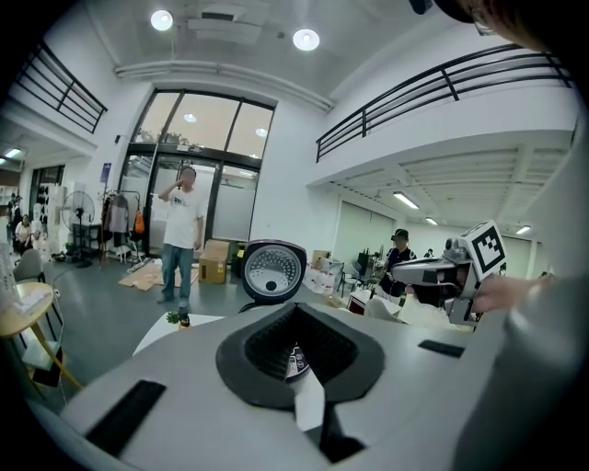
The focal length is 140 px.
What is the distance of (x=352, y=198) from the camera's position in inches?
162.66

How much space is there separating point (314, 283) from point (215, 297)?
6.439 feet

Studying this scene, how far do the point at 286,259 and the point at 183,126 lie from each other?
4226mm

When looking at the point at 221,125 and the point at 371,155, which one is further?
the point at 221,125

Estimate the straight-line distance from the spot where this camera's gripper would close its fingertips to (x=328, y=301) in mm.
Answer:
2873

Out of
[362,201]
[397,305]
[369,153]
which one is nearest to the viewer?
[397,305]

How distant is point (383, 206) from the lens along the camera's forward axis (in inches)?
187.73

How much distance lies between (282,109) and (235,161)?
77.85 inches

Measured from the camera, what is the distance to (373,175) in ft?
8.436

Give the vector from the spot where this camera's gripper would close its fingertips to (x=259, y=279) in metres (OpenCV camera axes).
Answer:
(-0.158, 0.131, 0.447)

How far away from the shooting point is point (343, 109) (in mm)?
2633

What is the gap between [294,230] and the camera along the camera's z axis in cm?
349.1

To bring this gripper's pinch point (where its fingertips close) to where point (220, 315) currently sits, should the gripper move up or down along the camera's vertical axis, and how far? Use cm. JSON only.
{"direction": "down", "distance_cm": 103.1}

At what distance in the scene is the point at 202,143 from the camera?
101.18 inches

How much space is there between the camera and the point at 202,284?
2165mm

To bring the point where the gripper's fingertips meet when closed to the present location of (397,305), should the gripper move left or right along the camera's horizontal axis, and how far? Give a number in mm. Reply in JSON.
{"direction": "right", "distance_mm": 1343}

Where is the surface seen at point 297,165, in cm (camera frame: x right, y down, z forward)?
(4.5, -178.5, 331.1)

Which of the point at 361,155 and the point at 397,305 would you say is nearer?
the point at 397,305

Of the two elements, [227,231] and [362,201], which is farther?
[362,201]

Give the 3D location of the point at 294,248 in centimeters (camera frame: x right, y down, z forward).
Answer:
(-0.4, 5.5, 55.1)

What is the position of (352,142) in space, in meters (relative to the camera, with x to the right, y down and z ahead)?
(1.053, -1.755, 2.227)

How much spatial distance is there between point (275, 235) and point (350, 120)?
3.069 m

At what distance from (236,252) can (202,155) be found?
2438 millimetres

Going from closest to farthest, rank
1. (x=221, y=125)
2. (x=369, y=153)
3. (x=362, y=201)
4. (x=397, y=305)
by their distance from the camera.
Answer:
1. (x=397, y=305)
2. (x=369, y=153)
3. (x=221, y=125)
4. (x=362, y=201)

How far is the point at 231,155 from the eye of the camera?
9.341 ft

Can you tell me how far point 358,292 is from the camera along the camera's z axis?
1.773 meters

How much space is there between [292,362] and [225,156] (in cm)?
370.0
